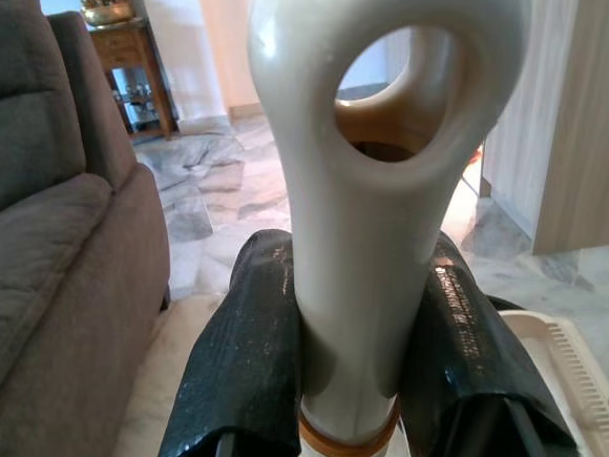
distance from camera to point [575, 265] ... 123.2 cm
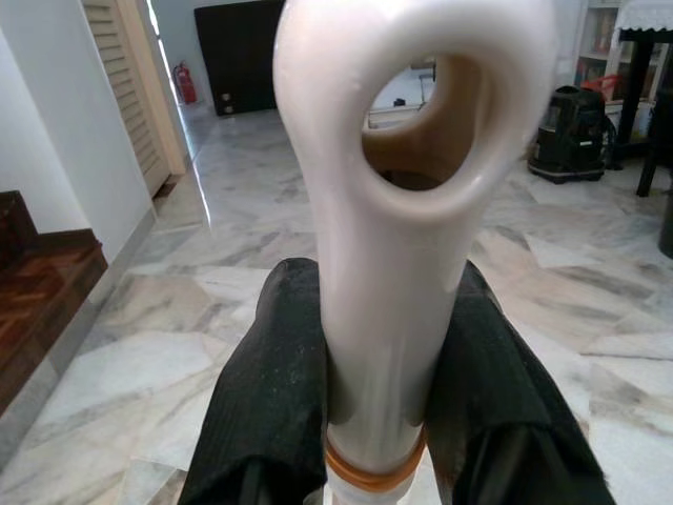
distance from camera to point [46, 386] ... 113.2 cm
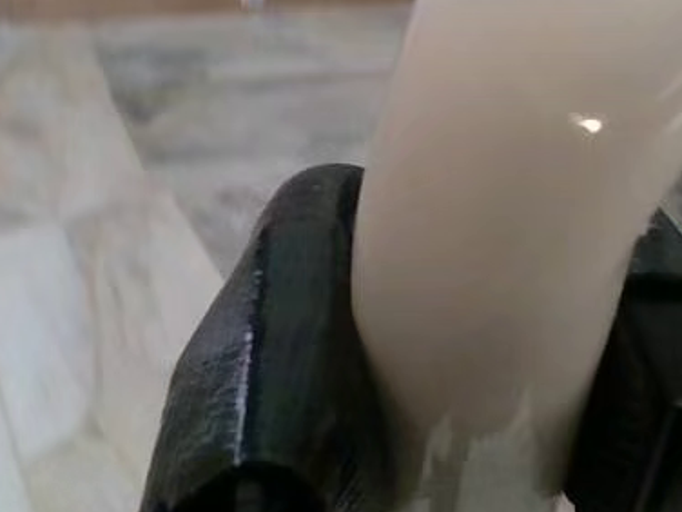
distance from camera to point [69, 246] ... 103.0 cm
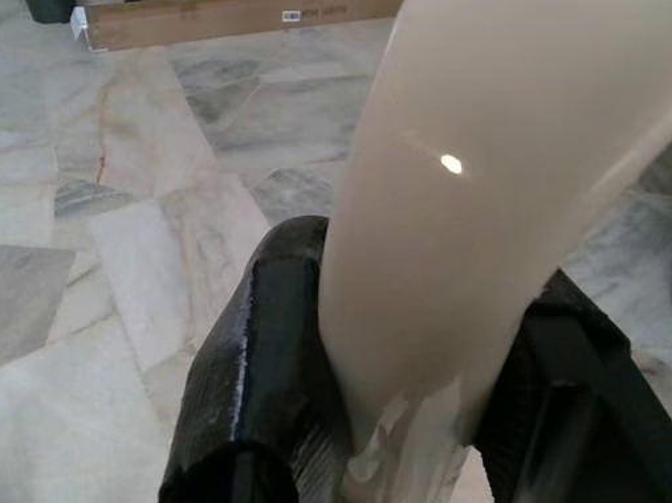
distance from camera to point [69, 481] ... 72.8 cm
